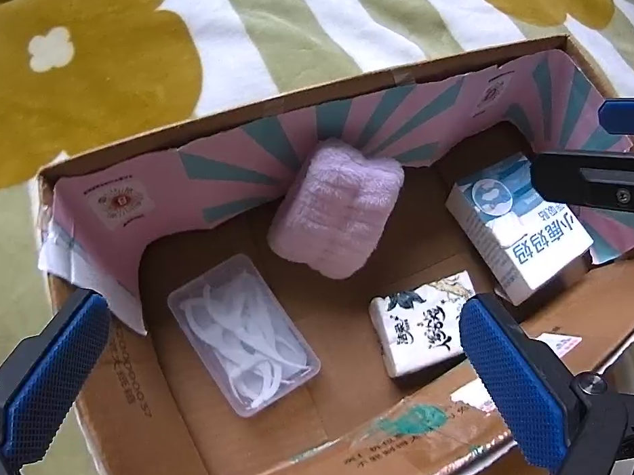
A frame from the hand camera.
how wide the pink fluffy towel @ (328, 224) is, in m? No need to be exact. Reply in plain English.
To grasp the pink fluffy towel @ (328, 224), the gripper must open about 0.05 m.
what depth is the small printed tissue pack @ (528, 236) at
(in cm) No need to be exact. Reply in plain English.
The small printed tissue pack @ (528, 236) has a depth from the camera of 23 cm.
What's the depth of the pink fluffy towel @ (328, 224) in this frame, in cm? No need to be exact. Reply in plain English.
The pink fluffy towel @ (328, 224) lies at roughly 21 cm from the camera.
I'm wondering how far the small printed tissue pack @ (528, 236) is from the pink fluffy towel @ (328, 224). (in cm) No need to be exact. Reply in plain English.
Going straight from the pink fluffy towel @ (328, 224) to the small printed tissue pack @ (528, 236) covers 13 cm.
